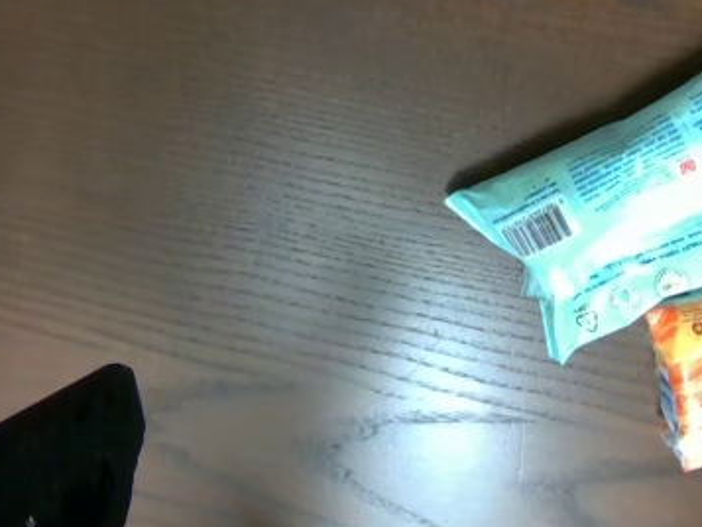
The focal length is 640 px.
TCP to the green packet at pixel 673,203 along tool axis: 13.1 centimetres.
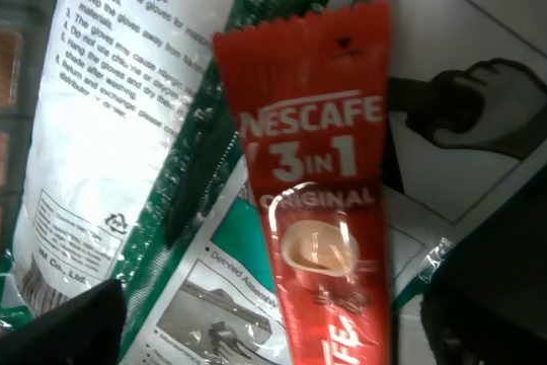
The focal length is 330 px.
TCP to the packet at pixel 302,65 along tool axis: 0.8 centimetres.
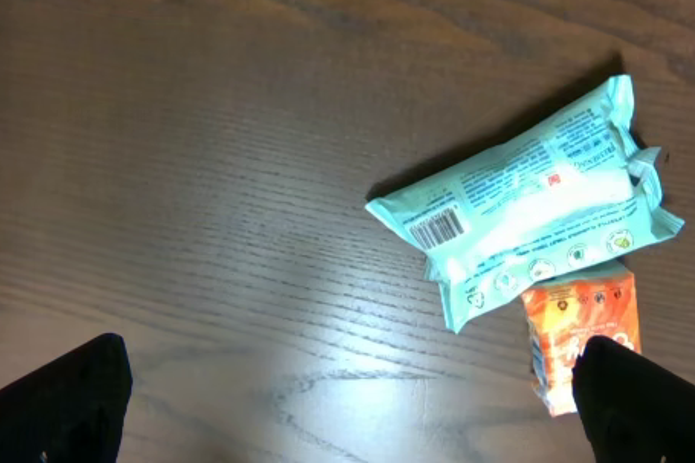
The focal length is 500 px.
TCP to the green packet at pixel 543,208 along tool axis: 13.1 centimetres.
